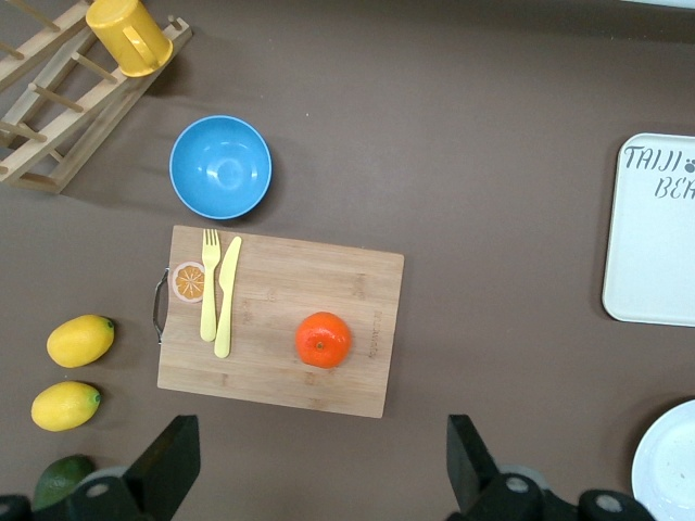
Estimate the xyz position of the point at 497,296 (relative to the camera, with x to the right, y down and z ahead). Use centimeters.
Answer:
(21.3, 4.6, 61.0)

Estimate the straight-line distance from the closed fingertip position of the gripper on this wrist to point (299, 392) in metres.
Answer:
0.464

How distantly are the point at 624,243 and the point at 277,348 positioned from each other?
0.522 m

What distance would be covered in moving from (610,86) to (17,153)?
0.797 meters

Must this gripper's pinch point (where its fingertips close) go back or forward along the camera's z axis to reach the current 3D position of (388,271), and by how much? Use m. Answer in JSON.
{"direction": "forward", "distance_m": 0.433}

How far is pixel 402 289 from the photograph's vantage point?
61.1cm

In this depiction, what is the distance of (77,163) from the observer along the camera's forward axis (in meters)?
0.598

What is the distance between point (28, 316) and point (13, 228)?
13.2 centimetres

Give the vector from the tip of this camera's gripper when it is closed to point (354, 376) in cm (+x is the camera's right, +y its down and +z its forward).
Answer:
(1.5, 9.7, 44.1)

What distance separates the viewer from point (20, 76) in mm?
518

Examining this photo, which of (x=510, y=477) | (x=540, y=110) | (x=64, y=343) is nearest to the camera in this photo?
(x=510, y=477)

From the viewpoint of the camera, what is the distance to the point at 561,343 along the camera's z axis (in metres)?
0.611

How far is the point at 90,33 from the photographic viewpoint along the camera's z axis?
0.577m

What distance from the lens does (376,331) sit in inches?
23.68

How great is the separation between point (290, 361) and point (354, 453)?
0.168m

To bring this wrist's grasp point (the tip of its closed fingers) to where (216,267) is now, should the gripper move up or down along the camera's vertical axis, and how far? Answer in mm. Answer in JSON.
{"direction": "up", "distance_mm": 59}

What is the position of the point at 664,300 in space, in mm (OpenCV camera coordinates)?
(451, 50, 601)

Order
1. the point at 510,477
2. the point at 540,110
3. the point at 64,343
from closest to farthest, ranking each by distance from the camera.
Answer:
the point at 510,477
the point at 64,343
the point at 540,110

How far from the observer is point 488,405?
61.6 centimetres

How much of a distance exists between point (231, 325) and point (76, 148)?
0.335m

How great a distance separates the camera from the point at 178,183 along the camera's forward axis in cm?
56.2

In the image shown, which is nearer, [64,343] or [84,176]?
[64,343]

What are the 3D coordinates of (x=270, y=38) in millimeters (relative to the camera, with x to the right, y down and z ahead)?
(-115, -325, 599)

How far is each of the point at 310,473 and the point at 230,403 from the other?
6.23 inches

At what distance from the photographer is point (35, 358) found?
0.622 metres

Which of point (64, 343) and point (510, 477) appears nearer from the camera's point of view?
point (510, 477)
